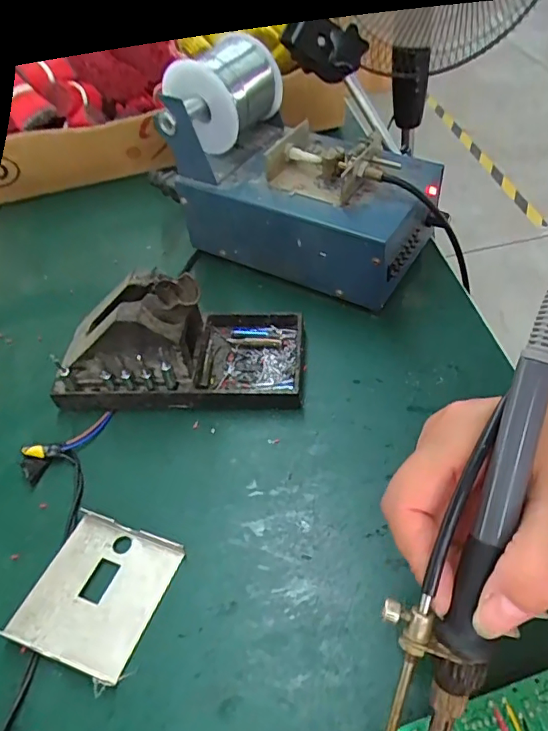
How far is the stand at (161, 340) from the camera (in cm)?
34.5
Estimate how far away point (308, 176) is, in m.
0.348
